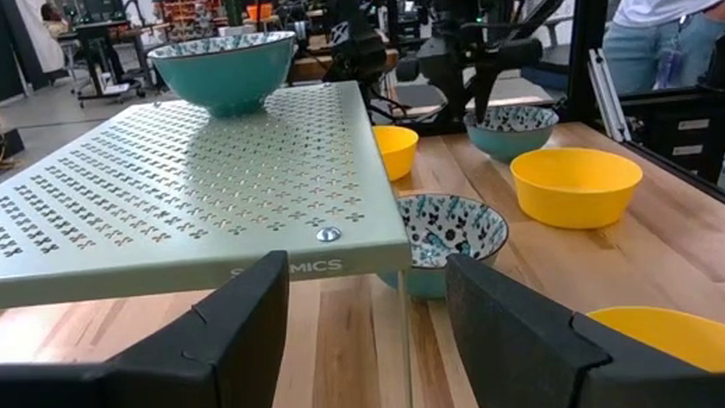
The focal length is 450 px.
The range from the camera to the spot at pixel x=115, y=45 is 3.8 m.
From the spot at pixel x=115, y=45 to the spot at pixel x=296, y=366 it is 4.4 m.
The spot at pixel x=296, y=366 has a depth from the camera of 0.3 m.
In the comparison between the spot at pixel x=127, y=16 and the spot at pixel x=704, y=294, the closer to the camera is the spot at pixel x=704, y=294.
Comparing how far the spot at pixel x=685, y=278 and the spot at pixel x=136, y=2 are from the camera, the nearer is the spot at pixel x=685, y=278.
The distance between the camera and the spot at pixel x=112, y=39 comes out to 3.7 m.
Straight-line distance, the spot at pixel x=112, y=39 to the spot at pixel x=685, y=278: 4.4 m.
